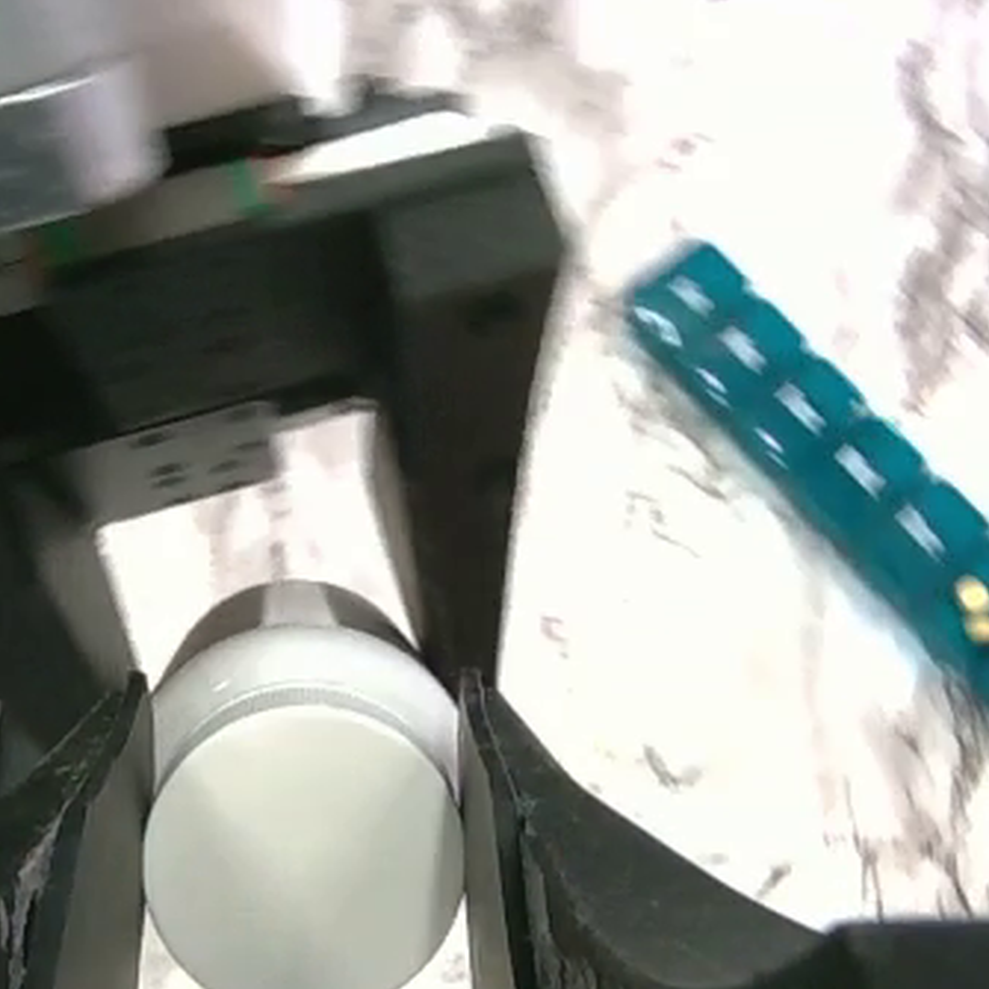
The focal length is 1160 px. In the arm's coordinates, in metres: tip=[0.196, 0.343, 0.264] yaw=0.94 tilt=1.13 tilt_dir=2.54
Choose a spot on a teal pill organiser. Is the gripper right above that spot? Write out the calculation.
Teal pill organiser: pixel (869, 482)
Going straight down, the gripper lands at: (311, 717)
Gap right in the image ≈ 0.164 m
Gap up in the image ≈ 0.105 m
Image right, in the arm's axes = (cos(yaw), sin(yaw)) = (cos(0.94), sin(0.94)) = (0.590, 0.808)
Image up, in the arm's axes = (-sin(yaw), cos(yaw)) = (-0.808, 0.590)
Move = gap right × image right + gap up × image up = 0.164 × (0.590, 0.808) + 0.105 × (-0.808, 0.590) = (0.012, 0.194) m
Goal = tip + move = (0.196, 0.343) + (0.012, 0.194) = (0.208, 0.537) m
Distance to move = √(0.012² + 0.194²) = 0.194 m
Lined up (within 0.02 m)? 0.194 ≥ 0.02, so no
